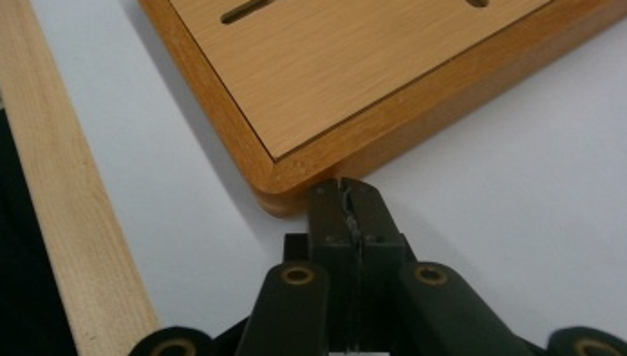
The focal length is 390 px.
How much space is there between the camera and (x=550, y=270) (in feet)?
0.354

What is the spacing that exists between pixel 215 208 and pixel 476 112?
3.54 inches

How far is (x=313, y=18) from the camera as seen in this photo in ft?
0.417

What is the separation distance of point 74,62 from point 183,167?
0.069 metres

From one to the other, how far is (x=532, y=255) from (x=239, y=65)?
0.102 metres

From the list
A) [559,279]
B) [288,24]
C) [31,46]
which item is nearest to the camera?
[559,279]

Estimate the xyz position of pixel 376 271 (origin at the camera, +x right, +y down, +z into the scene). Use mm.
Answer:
(12, 17, 72)

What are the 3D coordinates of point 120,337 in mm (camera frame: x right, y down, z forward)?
(-55, 45, 109)

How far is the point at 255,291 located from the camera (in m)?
0.111

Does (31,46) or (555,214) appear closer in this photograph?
(555,214)

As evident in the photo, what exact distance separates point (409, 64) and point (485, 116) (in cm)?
3.3

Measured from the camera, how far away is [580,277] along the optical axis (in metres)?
0.107

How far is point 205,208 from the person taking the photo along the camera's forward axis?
0.402 feet

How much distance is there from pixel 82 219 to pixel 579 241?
0.150 metres

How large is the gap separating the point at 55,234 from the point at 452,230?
124 millimetres

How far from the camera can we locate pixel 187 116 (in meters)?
0.138

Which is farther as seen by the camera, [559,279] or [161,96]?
[161,96]

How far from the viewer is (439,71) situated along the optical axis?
11.6cm

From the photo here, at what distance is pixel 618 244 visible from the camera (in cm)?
11.0

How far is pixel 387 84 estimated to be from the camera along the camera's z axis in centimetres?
11.5

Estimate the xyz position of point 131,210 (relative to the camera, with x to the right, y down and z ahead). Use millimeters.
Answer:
(-58, 10, 124)

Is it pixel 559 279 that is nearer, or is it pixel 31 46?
pixel 559 279

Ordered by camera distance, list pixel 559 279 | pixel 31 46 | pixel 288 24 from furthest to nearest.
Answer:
pixel 31 46
pixel 288 24
pixel 559 279
